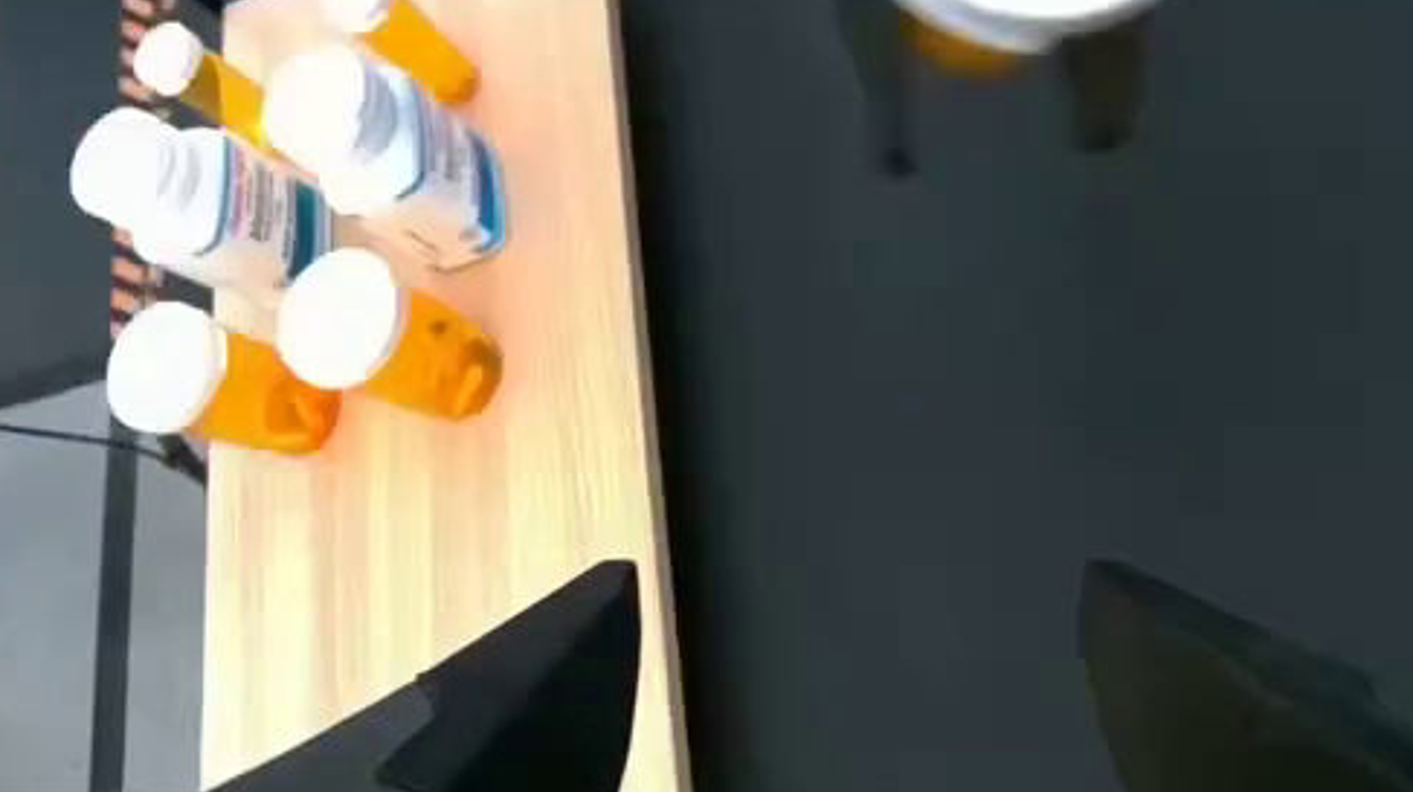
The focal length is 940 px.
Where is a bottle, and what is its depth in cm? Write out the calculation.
Position in the image: (401, 163)
Edge pixels: (342, 212), (433, 103)
Apparent span = √((433 - 342)² + (212 - 103)²) = 142 px
Physical span ≈ 4.9 cm
Depth = focal length × physical span / apparent span = 940 × 4.9 / 142 = 32.4 cm
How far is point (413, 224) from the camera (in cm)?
32.7
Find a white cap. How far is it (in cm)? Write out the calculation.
Position in the image: (169, 346)
Edge pixels: (134, 429), (194, 309)
Apparent span = √((194 - 134)² + (429 - 309)²) = 134 px
Physical span ≈ 4.5 cm
Depth = focal length × physical span / apparent span = 940 × 4.5 / 134 = 31.6 cm
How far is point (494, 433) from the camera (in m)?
0.345
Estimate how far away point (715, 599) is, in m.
0.357
